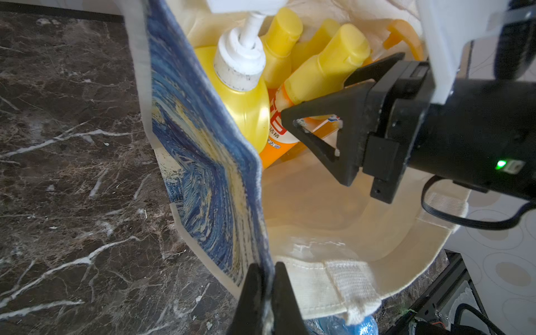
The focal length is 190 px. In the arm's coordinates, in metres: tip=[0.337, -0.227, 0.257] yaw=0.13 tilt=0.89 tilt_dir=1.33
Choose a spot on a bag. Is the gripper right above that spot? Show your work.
Bag: pixel (231, 234)
Where the gripper would land: (206, 249)
Error right in the picture ≈ -0.012 m (measured in the arm's xy plane; from this camera angle, the point appears right of the landing spot)
Error up in the picture ≈ 0.019 m
Picture right, in the arm's axes = (cos(yaw), sin(yaw)) = (cos(0.13), sin(0.13)) = (0.992, 0.130)
Picture up, in the arm's axes = (-sin(yaw), cos(yaw)) = (-0.130, 0.992)
Move = error right * picture right + error up * picture up = -0.012 * (0.992, 0.130) + 0.019 * (-0.130, 0.992) = (-0.014, 0.017) m
Goal = tip + move = (0.337, -0.227) + (-0.014, 0.017) = (0.323, -0.210) m
Length of the move = sqrt((-0.014)^2 + 0.017^2) = 0.022 m
Lined up (within 0.02 m)? 0.022 >= 0.02, so no
